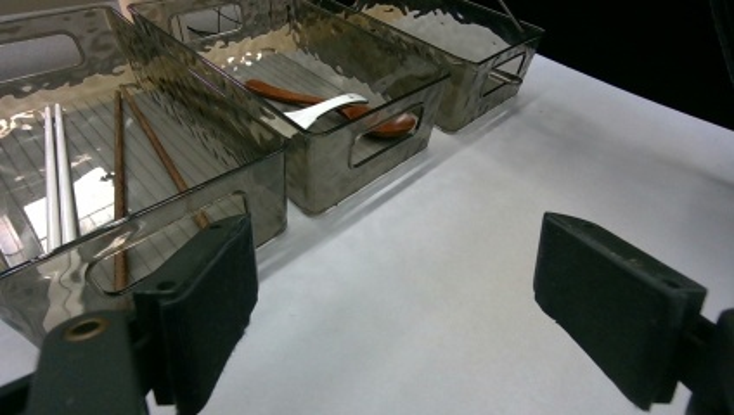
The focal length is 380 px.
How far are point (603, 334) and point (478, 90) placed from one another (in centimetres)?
33.2

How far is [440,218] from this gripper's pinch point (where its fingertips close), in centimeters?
19.5

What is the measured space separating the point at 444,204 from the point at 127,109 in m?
0.304

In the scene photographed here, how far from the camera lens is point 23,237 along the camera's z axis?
241 mm

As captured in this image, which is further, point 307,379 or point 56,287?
point 307,379

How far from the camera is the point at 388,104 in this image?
26.6cm

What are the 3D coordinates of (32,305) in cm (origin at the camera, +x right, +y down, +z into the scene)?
(-14.4, 4.2, 16.0)

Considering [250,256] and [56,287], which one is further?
[56,287]

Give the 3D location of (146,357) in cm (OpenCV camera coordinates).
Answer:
(-3.7, 2.5, 6.3)

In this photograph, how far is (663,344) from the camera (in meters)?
0.063

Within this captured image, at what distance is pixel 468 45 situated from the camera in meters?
0.481

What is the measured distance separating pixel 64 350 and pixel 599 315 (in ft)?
0.308

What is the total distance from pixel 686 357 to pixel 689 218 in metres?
0.366

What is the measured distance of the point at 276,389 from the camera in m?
0.199

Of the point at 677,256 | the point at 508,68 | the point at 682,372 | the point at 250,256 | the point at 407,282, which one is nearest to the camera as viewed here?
the point at 682,372

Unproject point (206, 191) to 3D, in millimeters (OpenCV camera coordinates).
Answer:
(-83, -9, 193)

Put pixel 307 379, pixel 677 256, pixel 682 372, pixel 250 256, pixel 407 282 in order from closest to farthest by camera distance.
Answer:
pixel 682 372 → pixel 250 256 → pixel 307 379 → pixel 407 282 → pixel 677 256

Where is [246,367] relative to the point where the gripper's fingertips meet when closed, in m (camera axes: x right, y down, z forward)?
(-0.076, 0.080, 0.092)

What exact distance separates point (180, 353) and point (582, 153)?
0.427m

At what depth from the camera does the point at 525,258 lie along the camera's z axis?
28.3 cm

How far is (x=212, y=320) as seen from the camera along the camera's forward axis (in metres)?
0.072

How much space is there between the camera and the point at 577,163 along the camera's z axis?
0.379 meters

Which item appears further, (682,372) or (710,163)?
(710,163)

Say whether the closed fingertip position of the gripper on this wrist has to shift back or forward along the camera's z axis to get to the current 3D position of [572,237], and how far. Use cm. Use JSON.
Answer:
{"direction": "back", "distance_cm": 3.2}

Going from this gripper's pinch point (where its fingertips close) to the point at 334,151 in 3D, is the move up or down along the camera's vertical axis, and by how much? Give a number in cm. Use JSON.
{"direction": "up", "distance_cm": 4.5}

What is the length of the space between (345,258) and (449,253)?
7.7 cm

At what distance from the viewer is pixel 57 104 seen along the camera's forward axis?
0.338m
